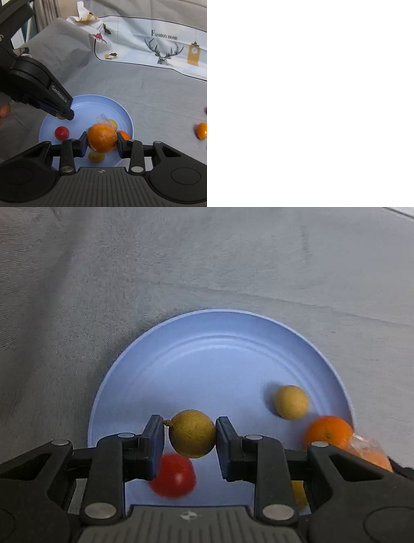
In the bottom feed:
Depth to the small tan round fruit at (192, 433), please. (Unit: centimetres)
~13.2 centimetres
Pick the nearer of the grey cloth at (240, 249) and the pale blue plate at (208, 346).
the pale blue plate
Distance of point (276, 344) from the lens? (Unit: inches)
~9.2 inches
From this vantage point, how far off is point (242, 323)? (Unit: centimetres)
~22.9 centimetres
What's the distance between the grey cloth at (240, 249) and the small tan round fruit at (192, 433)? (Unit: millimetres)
~212 millimetres
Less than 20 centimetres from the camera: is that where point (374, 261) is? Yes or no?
no
